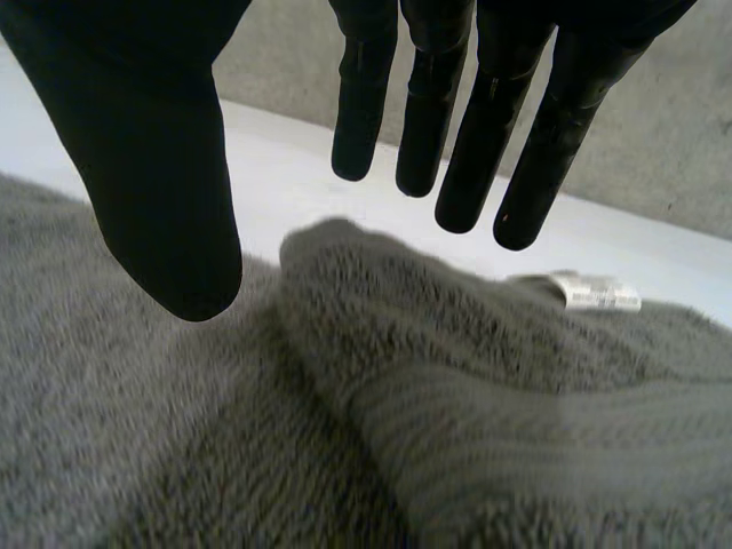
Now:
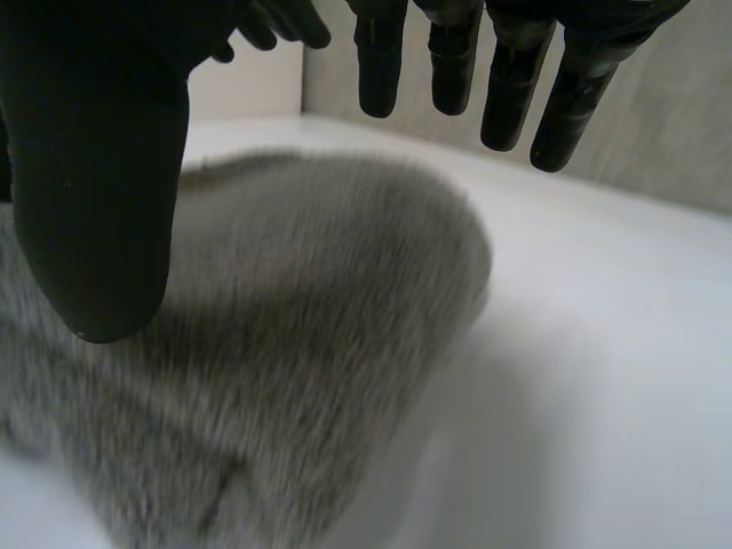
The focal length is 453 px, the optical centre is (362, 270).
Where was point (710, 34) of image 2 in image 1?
out of view
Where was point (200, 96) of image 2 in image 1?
out of view
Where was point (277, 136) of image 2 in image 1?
out of view
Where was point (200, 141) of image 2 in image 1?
out of view
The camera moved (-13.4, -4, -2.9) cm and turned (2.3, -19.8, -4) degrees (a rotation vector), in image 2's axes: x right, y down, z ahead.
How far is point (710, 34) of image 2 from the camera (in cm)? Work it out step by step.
Match in image 1: out of view, so can't triangulate
Estimated depth ≈ 48.3 cm
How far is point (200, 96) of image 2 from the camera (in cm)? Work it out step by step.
Match in image 1: out of view, so can't triangulate
Estimated depth ≈ 72.6 cm
